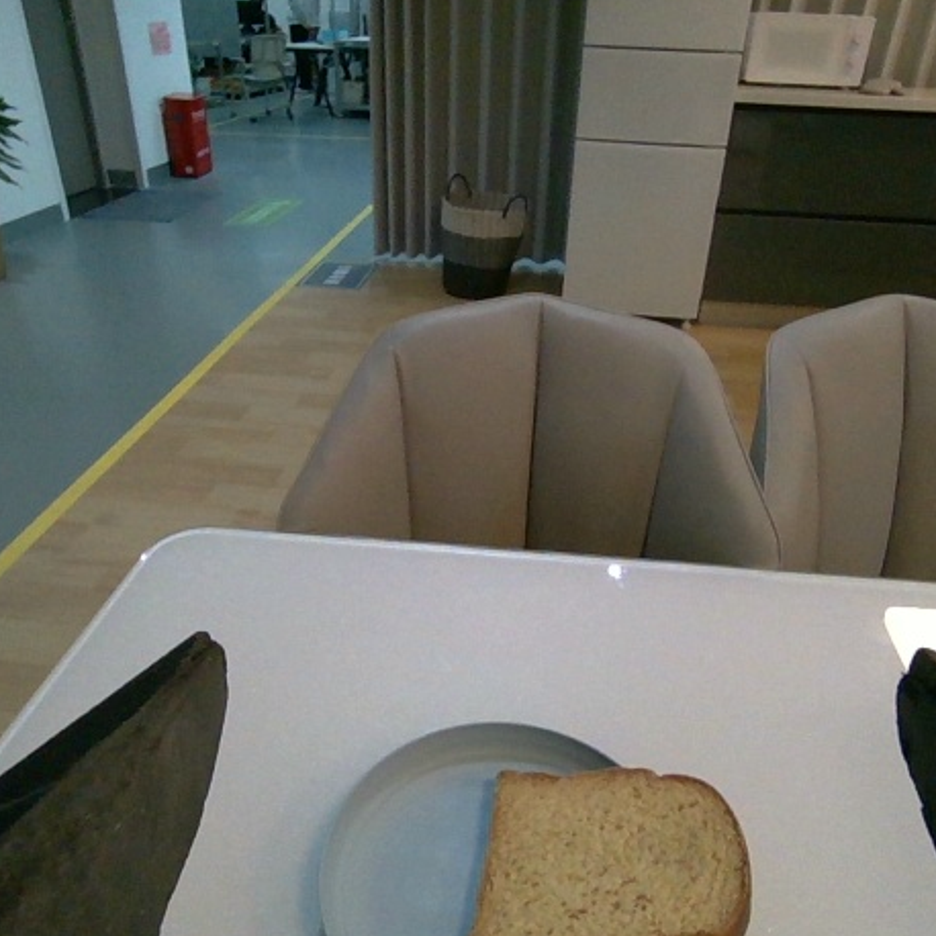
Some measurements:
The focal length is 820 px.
The left-right offset of the bread at x=614, y=871 with respect to the end effector is 5 centimetres to the right.
The plate at x=385, y=855 is located 35 centimetres from the end effector's fingertips.
In the gripper frame, the vertical correction needed to align with the bread at x=614, y=871 is 27 centimetres down.
